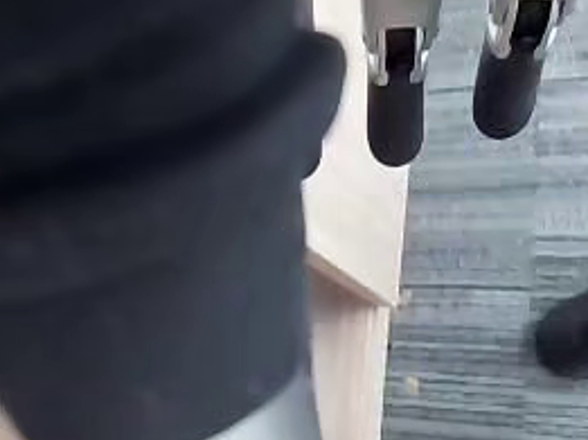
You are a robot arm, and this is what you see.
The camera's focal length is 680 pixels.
### depth from camera for the surface at (575, 109)
60.7 centimetres.

### If you stretched a string from the surface at (93, 215) straight to the surface at (577, 127), how long would it be?
61.9 centimetres.

### How far back from the lens is the surface at (458, 359)?
58.0 centimetres.

